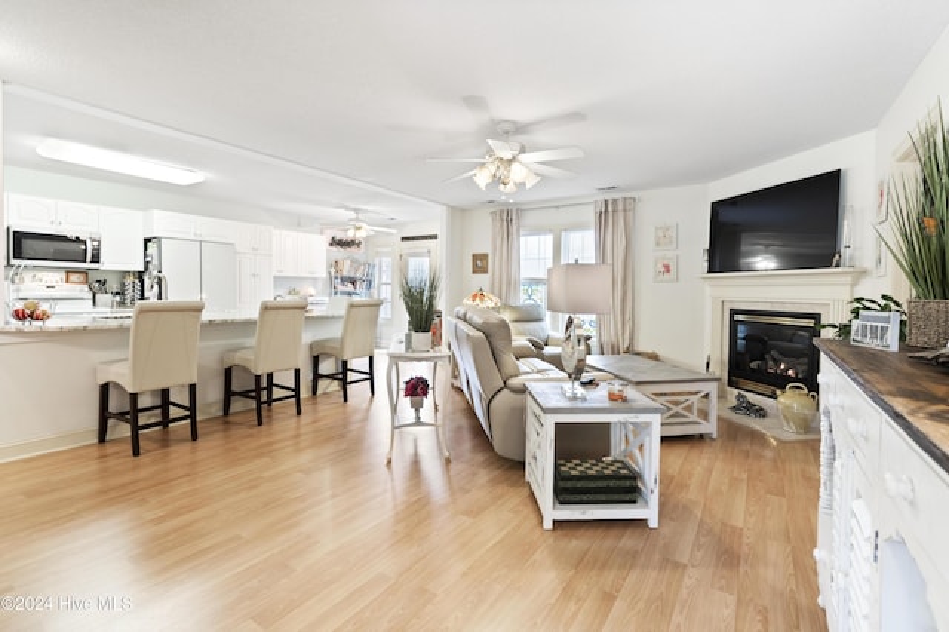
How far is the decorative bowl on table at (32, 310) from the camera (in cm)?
306.8
